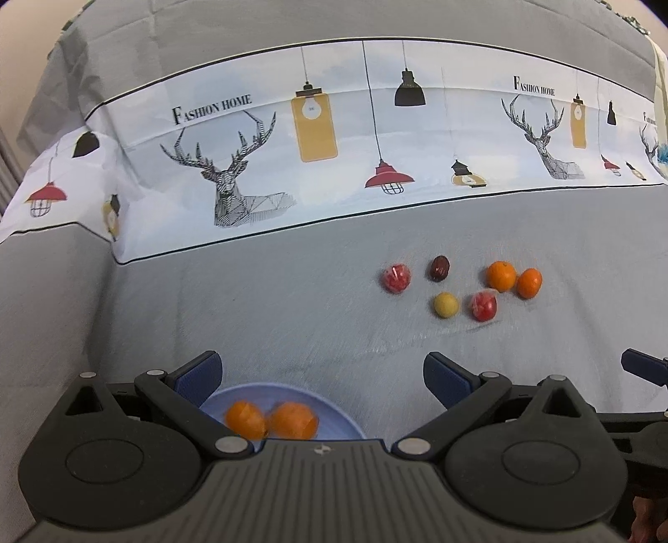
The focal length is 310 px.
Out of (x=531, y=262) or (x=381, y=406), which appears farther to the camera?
(x=531, y=262)

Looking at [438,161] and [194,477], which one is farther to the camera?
[438,161]

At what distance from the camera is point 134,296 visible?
36.5 cm

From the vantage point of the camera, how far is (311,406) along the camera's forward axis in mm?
256

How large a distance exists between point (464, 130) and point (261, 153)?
1.181ft

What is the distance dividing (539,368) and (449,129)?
41.6cm

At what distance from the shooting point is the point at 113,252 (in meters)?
0.374

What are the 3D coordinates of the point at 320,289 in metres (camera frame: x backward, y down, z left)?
(-0.360, 0.012, 0.007)

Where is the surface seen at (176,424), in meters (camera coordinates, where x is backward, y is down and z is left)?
(-0.065, 0.036, 0.037)

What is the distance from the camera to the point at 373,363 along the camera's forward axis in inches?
11.83

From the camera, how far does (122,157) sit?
413 mm

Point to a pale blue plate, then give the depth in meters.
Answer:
(334, 414), 0.250 meters

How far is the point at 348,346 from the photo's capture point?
313 millimetres

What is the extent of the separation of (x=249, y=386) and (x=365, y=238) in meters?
0.236

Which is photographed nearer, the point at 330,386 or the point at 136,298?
the point at 330,386

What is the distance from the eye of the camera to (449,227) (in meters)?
0.403

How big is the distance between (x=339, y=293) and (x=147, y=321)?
0.798 ft

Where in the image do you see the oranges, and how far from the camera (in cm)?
(500, 275), 32.3 cm

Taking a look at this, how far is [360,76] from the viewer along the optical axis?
1.375ft
